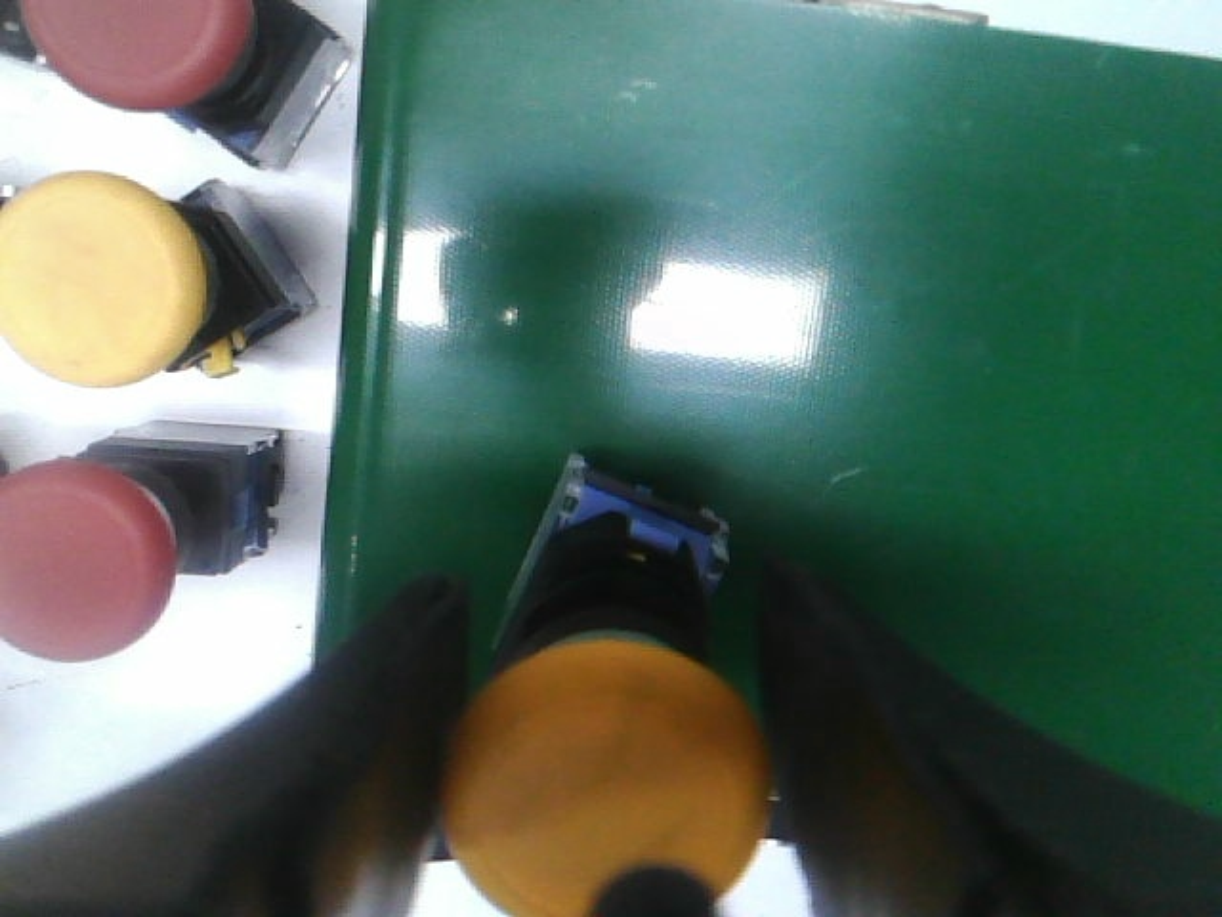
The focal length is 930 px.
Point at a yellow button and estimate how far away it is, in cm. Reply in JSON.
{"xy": [104, 276], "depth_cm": 16.6}
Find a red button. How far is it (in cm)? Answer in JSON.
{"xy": [86, 539], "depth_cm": 17.3}
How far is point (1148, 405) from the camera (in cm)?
18.3
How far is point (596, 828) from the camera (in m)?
0.102
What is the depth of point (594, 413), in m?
0.179
